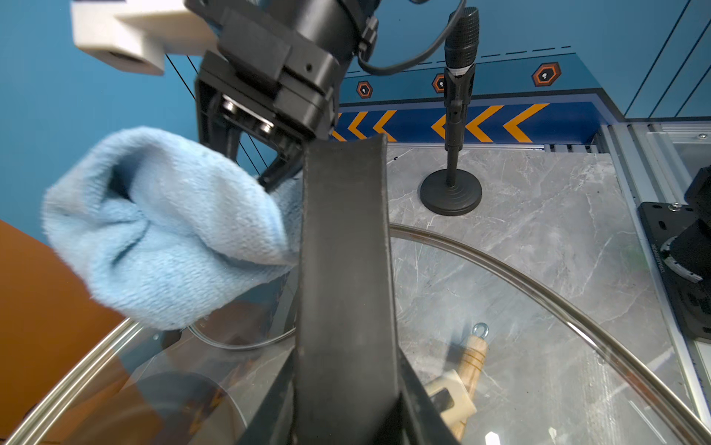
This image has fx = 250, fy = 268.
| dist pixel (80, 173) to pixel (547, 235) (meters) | 0.540 |
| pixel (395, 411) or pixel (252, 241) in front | pixel (395, 411) |
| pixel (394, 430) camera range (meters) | 0.066 |
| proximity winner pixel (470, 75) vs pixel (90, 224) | pixel (90, 224) |
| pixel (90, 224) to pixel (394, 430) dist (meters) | 0.156 |
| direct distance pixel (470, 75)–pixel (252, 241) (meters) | 0.396 |
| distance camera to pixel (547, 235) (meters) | 0.407 |
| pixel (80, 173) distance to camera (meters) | 0.112 |
